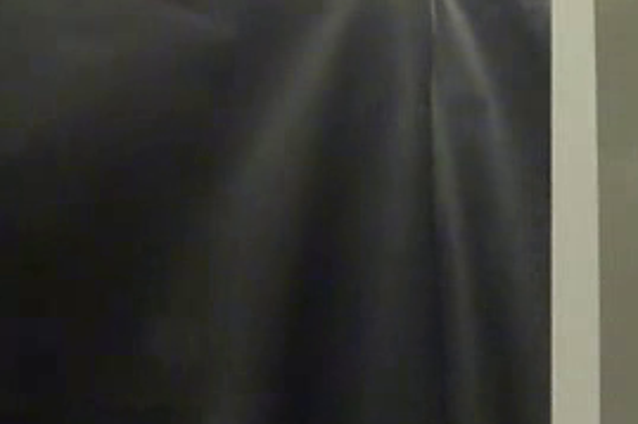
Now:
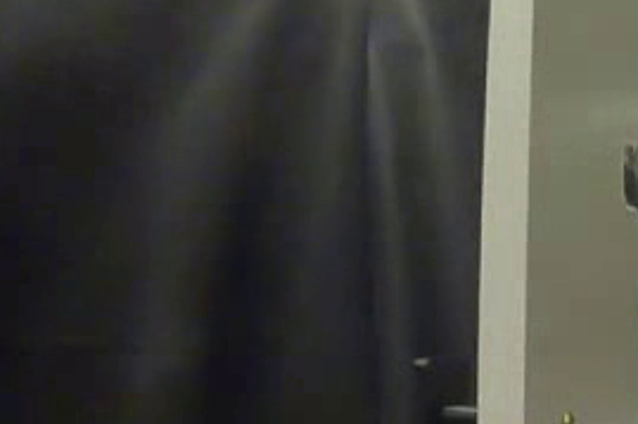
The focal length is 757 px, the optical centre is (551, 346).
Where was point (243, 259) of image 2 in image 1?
[312, 312]
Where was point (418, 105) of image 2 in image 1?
[484, 153]
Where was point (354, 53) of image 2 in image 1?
[417, 101]
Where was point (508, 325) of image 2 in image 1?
[582, 407]
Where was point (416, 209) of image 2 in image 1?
[485, 258]
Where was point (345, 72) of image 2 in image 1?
[408, 121]
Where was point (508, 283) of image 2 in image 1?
[581, 362]
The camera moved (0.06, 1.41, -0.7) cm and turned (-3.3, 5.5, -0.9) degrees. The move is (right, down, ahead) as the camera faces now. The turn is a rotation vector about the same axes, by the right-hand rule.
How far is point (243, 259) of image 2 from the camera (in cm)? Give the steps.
Match in image 1: (312, 312)
Lens distortion: too large to triangulate
Estimated depth: about 73.7 cm
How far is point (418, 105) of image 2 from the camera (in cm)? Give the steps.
Match in image 1: (484, 153)
Lens distortion: too large to triangulate
Estimated depth: about 96.6 cm
